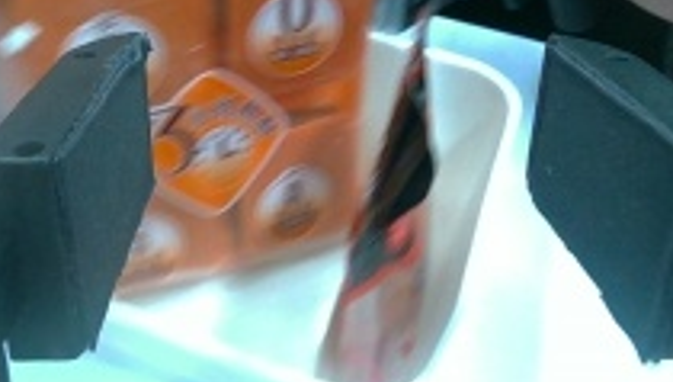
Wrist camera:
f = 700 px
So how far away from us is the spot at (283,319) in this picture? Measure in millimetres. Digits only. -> 303
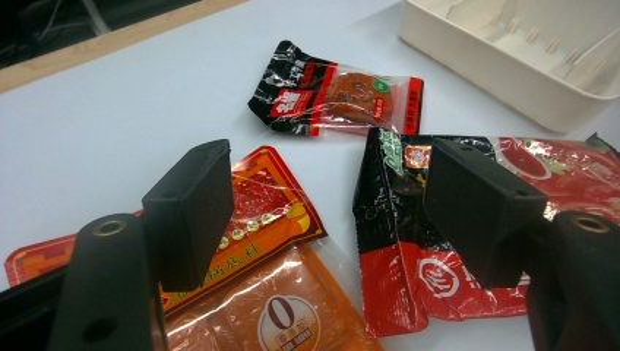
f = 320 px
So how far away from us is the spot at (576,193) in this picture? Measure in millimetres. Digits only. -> 212
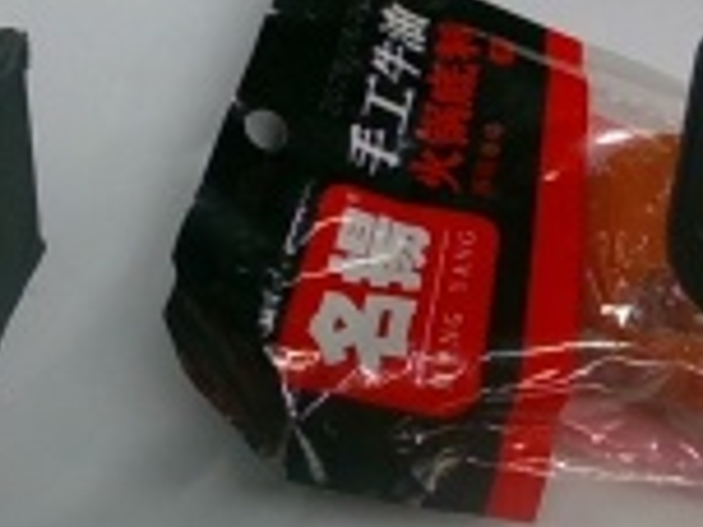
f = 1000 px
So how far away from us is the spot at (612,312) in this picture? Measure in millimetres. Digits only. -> 171
